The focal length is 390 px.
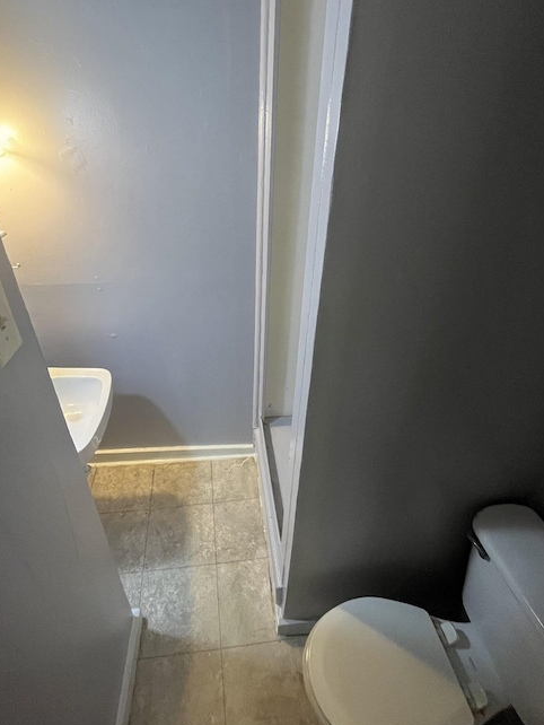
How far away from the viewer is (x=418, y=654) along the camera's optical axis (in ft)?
3.17

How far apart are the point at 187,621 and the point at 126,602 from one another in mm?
229

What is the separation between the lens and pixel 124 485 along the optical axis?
1724 mm

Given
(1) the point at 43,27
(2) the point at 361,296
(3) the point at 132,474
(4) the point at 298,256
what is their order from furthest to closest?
(3) the point at 132,474, (4) the point at 298,256, (1) the point at 43,27, (2) the point at 361,296

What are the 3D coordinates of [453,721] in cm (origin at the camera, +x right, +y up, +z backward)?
(38, -75, -88)

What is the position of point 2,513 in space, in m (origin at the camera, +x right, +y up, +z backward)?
(-0.40, -0.22, -0.56)

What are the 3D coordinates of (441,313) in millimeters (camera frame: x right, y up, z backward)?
(284, 85, -687)

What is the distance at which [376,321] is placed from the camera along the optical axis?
68 centimetres

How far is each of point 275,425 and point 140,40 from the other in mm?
1417

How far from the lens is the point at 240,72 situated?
42.5 inches

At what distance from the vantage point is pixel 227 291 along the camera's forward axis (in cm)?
143

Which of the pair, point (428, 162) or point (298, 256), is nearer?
point (428, 162)

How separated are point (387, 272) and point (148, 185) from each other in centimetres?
90

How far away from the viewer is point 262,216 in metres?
1.27

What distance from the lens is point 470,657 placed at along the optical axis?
986 millimetres

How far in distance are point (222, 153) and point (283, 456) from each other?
1118 millimetres

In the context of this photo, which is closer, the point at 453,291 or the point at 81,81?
the point at 453,291

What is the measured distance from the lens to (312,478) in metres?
0.88

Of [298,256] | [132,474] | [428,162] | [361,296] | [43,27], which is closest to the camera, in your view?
[428,162]

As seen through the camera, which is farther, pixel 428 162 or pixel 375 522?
pixel 375 522

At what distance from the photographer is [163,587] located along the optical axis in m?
1.39

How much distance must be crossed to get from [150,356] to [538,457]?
4.11 feet

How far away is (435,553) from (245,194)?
1200 millimetres
